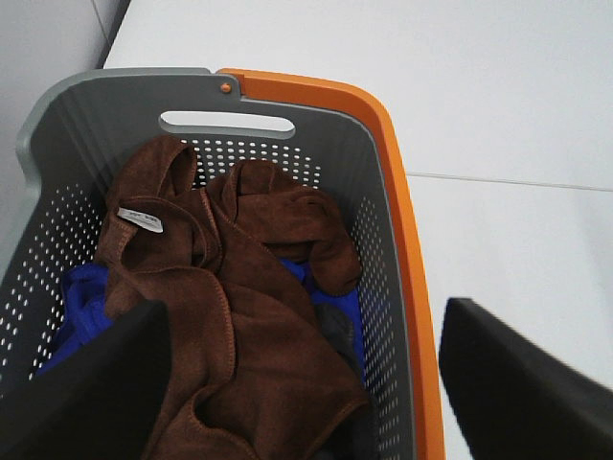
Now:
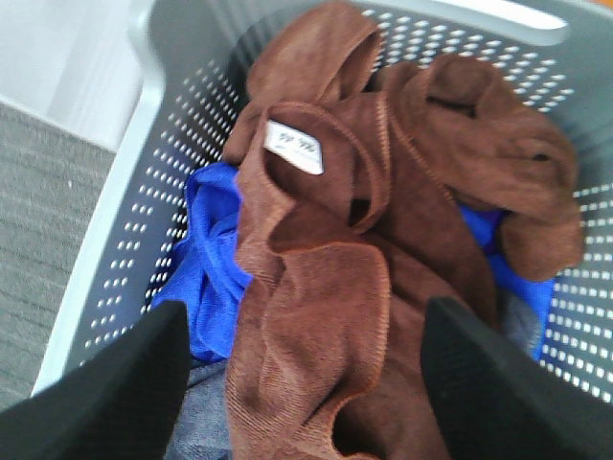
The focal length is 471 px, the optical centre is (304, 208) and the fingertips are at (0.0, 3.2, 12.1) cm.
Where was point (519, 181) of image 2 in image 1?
[298, 217]
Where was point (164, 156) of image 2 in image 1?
[42, 245]
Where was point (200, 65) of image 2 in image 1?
[68, 183]
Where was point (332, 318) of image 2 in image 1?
[186, 330]
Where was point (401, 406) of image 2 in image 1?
[256, 398]
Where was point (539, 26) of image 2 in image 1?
[283, 129]
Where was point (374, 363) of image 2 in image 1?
[227, 362]
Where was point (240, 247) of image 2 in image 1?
[108, 299]
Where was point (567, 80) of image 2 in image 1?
[312, 159]
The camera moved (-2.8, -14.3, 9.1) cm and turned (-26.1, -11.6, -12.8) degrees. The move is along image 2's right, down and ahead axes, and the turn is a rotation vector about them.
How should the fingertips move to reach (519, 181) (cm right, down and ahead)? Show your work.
Same point in image 1: (298, 217)
Lens distortion: small
With the camera's turn undone = (298, 217) rotated by (26.1, 11.6, 12.8) degrees = (424, -3)
Disparity in y = -3 - 181 = -184 px
Pixels from centre = -3 - 208 = -211 px
Depth = (focal length × move down - pixels from centre × move ahead) / disparity = (471 × (-14.3) - (-211) × 9.1) / (-184) = (-6735.3 - (-1920.1)) / (-184) = -4815.2 / (-184) = 26.2 cm
Right of the camera ≈ 11.8 cm
Down from the camera ≈ -1.5 cm
Offset = (right, down, depth) - fingertips = (11.8, -1.5, 26.2) - (0.0, 3.2, 12.1) = (11.8, -4.7, 14.1) cm
Would closing now pinch that exact spot? no
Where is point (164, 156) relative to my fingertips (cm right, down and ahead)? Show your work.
Same point in image 1: (42, 245)
Lens distortion: small
With the camera's turn undone = (42, 245) rotated by (26.1, 11.6, 12.8) degrees = (161, -22)
Disparity in y = -22 - 156 = -178 px
Pixels from centre = -22 - 208 = -230 px
Depth = (focal length × move down - pixels from centre × move ahead) / disparity = (471 × (-14.3) - (-230) × 9.1) / (-178) = (-6735.3 - (-2093)) / (-178) = -4642.3 / (-178) = 26.1 cm
Right of the camera = (x - centre x) × depth / focal length = (164 - 304) × 26.1 / 471 = -7.8 cm
Down from the camera = (y - centre y) × depth / focal length = (156 - 208) × 26.1 / 471 = -2.9 cm
Offset = (right, down, depth) - fingertips = (-7.8, -2.9, 26.1) - (0.0, 3.2, 12.1) = (-7.8, -6.1, 14.0) cm
Would closing now pinch that exact spot? no
